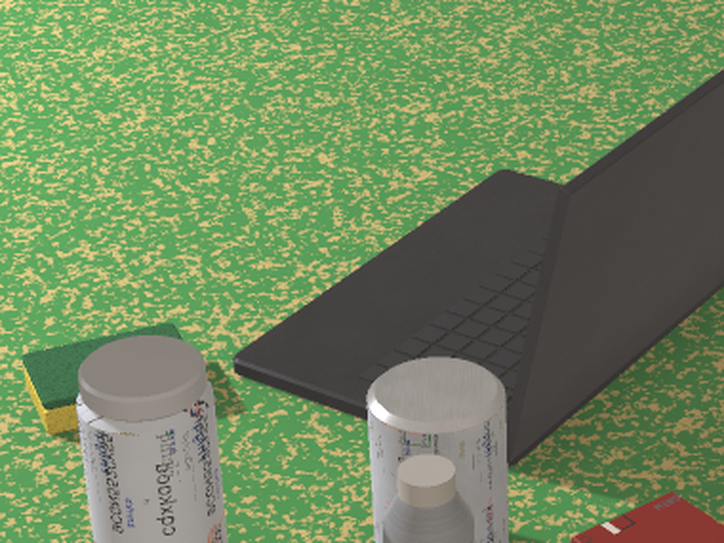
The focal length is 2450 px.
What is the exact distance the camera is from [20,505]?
142.4 cm

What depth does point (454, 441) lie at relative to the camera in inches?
50.32

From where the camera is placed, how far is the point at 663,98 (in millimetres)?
1864

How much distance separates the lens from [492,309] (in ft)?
5.157

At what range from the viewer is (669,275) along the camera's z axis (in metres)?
1.505

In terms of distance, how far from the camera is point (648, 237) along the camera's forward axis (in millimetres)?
1442

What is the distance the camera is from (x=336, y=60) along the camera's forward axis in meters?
1.956

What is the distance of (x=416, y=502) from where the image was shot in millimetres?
1250
